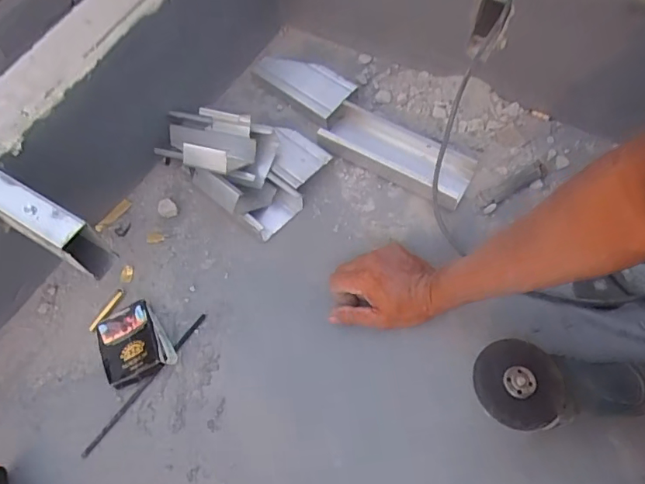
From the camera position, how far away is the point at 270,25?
2.901 feet

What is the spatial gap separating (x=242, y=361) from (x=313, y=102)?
39.8cm

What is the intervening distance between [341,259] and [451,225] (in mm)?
156

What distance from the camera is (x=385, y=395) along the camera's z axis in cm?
56.3

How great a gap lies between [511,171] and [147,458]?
589 millimetres

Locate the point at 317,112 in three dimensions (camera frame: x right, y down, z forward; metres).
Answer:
(-0.007, -0.198, 0.751)

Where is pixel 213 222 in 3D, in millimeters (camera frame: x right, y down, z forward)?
(-152, -27, 691)

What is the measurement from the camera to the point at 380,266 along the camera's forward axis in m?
0.568

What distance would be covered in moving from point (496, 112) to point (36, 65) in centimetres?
63.1

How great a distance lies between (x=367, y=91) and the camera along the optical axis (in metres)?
0.794

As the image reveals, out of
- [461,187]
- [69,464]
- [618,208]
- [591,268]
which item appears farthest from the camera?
[461,187]

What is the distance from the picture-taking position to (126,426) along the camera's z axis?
0.558 metres

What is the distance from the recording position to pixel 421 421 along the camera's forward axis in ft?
1.777

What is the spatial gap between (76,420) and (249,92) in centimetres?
56.0

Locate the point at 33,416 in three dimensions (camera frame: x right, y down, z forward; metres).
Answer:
(-0.328, 0.199, 0.567)

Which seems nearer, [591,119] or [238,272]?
[238,272]

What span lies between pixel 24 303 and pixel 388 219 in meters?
0.488

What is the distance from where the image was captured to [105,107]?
0.698m

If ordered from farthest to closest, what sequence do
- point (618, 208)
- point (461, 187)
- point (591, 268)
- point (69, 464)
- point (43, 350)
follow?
point (461, 187) > point (43, 350) > point (69, 464) > point (591, 268) > point (618, 208)

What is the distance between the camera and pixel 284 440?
543 mm

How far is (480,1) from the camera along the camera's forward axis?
67.2 cm

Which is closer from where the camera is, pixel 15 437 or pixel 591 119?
pixel 15 437

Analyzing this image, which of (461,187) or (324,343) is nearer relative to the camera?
(324,343)
